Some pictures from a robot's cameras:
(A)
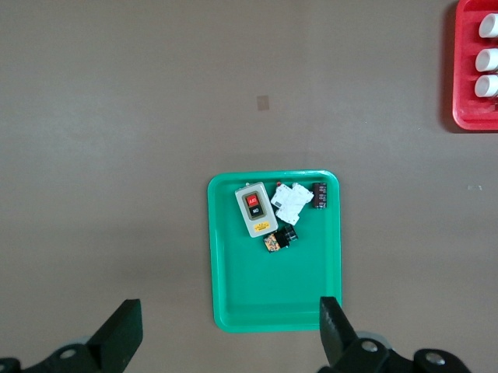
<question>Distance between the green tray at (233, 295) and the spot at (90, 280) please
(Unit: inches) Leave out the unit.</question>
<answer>12</answer>
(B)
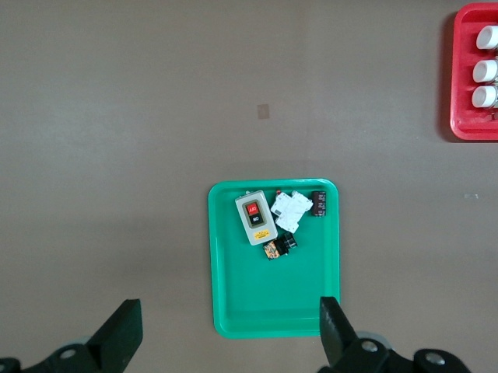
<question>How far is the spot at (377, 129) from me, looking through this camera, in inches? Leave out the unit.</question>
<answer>24</answer>
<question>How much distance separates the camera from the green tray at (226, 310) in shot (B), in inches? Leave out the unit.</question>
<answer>26</answer>
